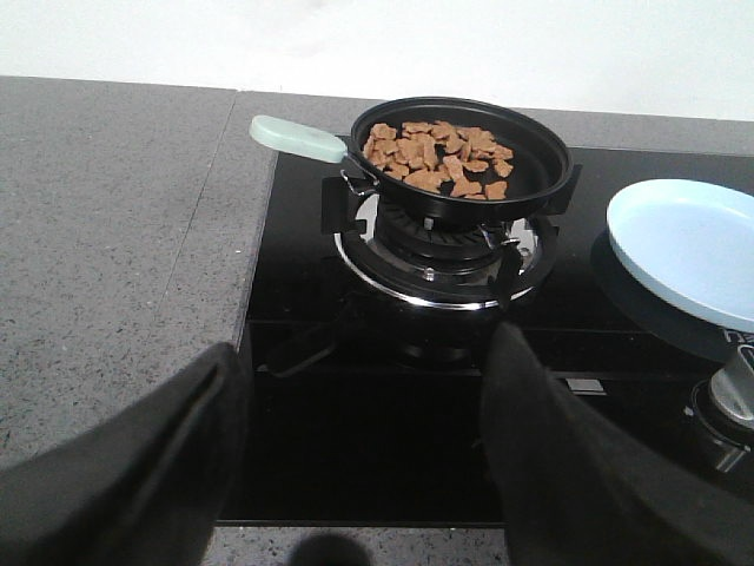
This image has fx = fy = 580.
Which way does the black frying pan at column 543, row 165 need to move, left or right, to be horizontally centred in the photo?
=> left
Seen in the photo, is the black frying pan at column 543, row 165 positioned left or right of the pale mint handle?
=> right
